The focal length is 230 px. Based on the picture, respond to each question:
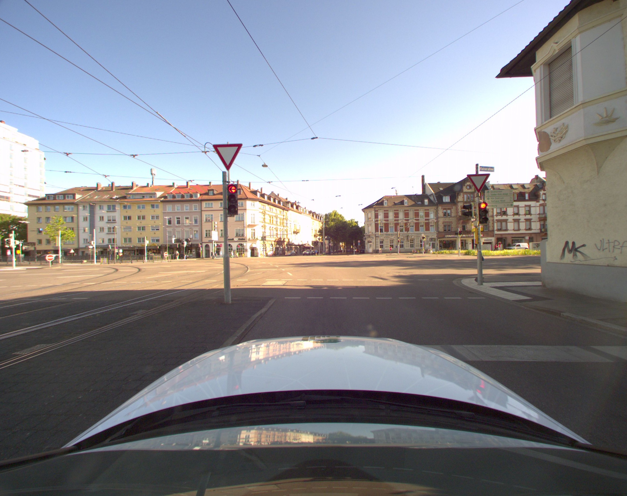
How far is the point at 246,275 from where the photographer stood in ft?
42.7

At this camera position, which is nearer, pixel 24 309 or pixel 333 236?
pixel 24 309

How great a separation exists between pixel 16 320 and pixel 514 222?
7526 cm

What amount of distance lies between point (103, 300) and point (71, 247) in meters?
75.8

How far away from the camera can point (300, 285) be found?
9160mm

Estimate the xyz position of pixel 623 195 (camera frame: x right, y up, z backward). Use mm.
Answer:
(7350, 1222, -5645)

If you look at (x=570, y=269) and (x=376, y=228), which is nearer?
(x=570, y=269)

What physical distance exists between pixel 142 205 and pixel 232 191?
67.9 metres

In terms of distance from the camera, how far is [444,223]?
57189mm

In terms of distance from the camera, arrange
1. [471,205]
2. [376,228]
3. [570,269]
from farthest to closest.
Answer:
[376,228]
[471,205]
[570,269]

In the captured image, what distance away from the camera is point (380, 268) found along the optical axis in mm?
15524

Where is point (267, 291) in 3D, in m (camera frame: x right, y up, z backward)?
(-1.68, -1.48, -7.88)

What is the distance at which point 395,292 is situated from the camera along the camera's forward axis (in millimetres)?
7671

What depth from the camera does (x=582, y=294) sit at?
21.4ft

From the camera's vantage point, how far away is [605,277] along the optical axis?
5976mm

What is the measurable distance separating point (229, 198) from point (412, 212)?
57726 mm

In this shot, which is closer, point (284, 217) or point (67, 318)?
point (67, 318)

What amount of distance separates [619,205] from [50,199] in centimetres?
9293

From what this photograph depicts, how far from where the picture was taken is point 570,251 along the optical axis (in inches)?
270

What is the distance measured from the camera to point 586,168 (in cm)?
634

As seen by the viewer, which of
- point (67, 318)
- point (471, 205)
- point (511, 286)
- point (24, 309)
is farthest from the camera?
point (471, 205)

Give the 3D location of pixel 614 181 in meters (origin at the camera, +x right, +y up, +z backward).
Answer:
(7.31, 1.58, -5.78)

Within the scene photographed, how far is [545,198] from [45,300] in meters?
15.8
